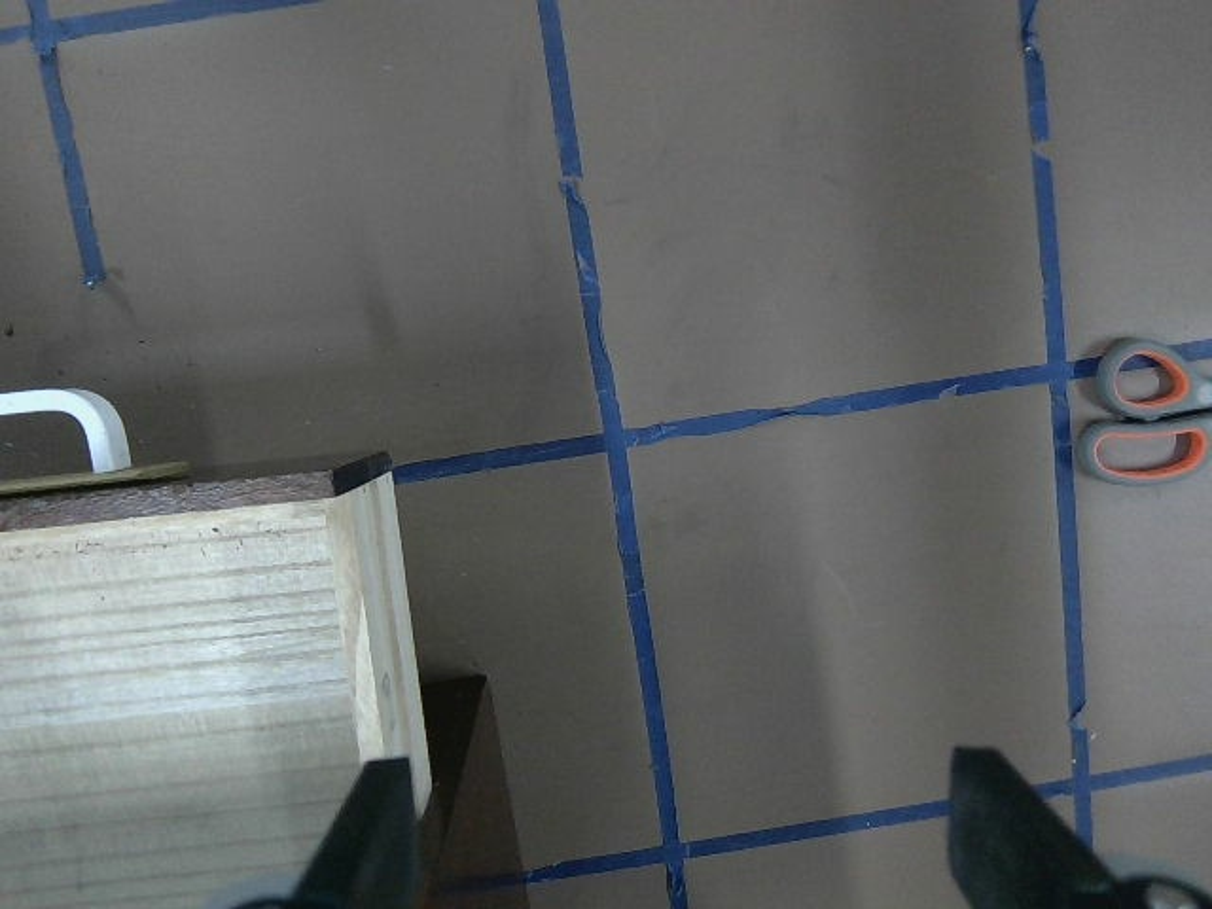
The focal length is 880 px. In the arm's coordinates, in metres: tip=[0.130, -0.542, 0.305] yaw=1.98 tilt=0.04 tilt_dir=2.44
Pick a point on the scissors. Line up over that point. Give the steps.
Scissors: pixel (1176, 415)
Spot straight below the gripper: (612, 509)
Offset right in the picture ≈ 0.307 m
Offset up in the picture ≈ 0.044 m
Picture right, in the arm's axes = (cos(yaw), sin(yaw)) = (cos(1.98), sin(1.98)) = (-0.398, 0.917)
Picture up, in the arm's axes = (-sin(yaw), cos(yaw)) = (-0.917, -0.398)
Move = offset right × picture right + offset up × picture up = 0.307 × (-0.398, 0.917) + 0.044 × (-0.917, -0.398) = (-0.163, 0.264) m
New position = tip + move = (0.130, -0.542) + (-0.163, 0.264) = (-0.033, -0.278) m
Distance to move = √((-0.163)² + 0.264²) = 0.310 m
Already lined up (within 0.02 m)? 0.310 ≥ 0.02, so no
